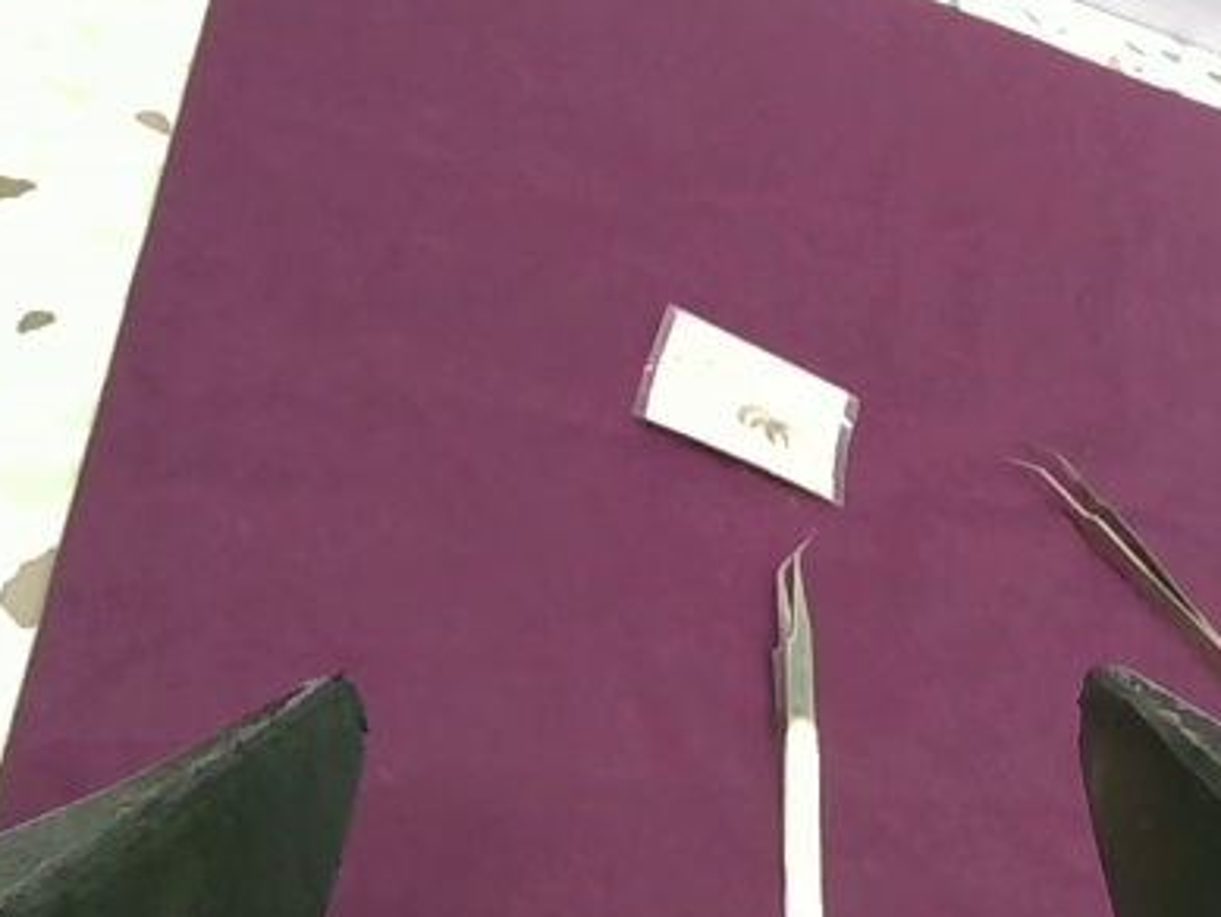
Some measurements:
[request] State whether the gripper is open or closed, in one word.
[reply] Open
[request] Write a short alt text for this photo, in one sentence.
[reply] A small white packet and two pairs of fine-tipped tweezers lie on a purple surface in front of a dark gripper.
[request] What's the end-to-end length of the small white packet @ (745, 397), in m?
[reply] 0.070 metres
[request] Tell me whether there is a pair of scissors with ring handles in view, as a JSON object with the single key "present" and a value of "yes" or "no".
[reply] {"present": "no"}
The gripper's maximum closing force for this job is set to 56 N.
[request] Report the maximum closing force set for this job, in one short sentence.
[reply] The maximum closing force is set to 56 N.
